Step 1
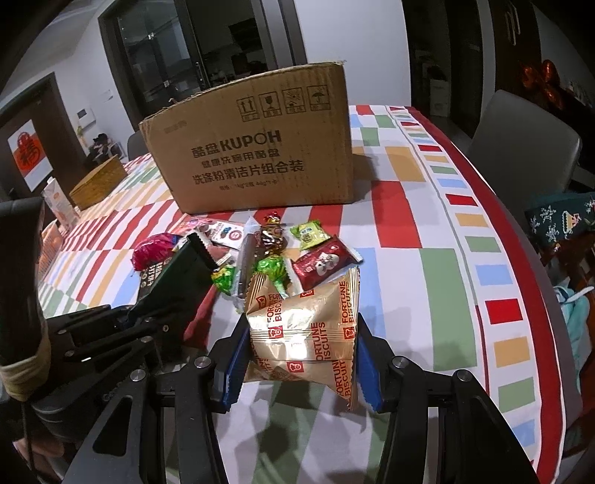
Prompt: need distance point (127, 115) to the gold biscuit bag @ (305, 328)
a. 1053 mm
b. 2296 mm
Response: b. 2296 mm

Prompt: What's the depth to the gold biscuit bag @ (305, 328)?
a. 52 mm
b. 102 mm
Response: b. 102 mm

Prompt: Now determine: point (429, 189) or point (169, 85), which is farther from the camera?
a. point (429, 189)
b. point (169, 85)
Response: b. point (169, 85)

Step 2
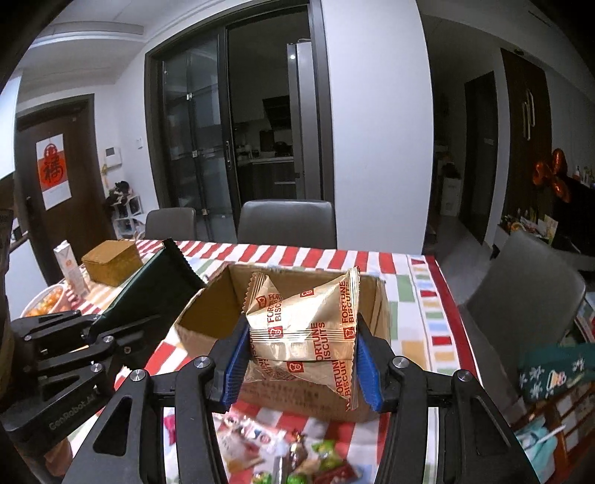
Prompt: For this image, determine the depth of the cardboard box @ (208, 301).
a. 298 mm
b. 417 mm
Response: a. 298 mm

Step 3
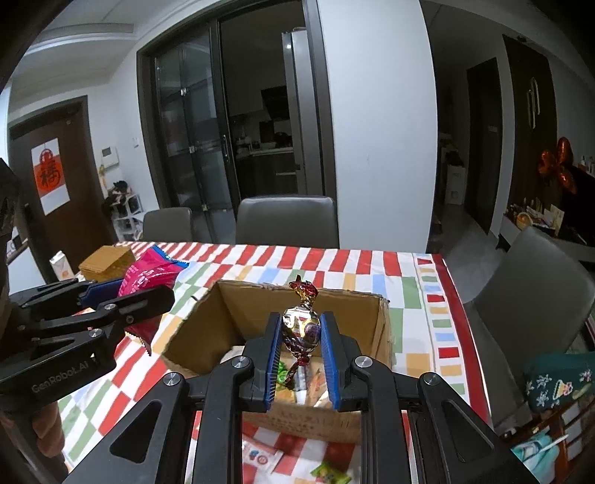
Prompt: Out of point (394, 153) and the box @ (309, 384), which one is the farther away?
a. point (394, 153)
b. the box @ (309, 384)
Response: a. point (394, 153)

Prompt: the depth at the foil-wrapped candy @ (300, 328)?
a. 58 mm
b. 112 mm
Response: b. 112 mm

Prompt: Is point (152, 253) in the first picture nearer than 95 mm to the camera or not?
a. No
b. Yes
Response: a. No

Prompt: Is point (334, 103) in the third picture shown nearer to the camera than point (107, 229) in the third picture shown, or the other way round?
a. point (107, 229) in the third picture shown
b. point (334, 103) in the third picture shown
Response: b. point (334, 103) in the third picture shown

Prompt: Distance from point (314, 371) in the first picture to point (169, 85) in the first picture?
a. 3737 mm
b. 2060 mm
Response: b. 2060 mm

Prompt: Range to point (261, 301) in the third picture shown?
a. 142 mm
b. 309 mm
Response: b. 309 mm

